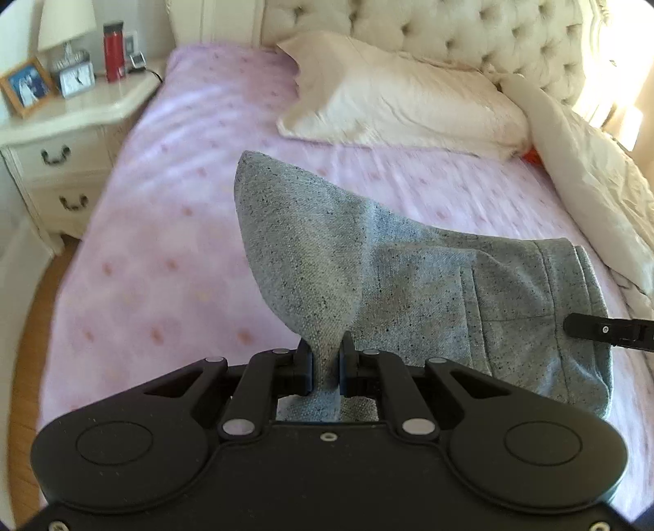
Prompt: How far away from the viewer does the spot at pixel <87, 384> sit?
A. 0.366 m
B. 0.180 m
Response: B.

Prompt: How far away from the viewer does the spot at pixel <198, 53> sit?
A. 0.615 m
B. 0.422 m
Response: A.

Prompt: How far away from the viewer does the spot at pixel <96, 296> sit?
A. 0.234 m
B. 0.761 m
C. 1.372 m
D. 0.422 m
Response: A.

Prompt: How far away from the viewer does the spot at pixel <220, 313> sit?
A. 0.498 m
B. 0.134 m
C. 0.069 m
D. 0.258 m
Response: D.

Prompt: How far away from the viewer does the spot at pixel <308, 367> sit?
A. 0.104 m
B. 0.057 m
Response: A.

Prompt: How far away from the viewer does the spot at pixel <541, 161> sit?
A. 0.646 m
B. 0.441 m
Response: A.

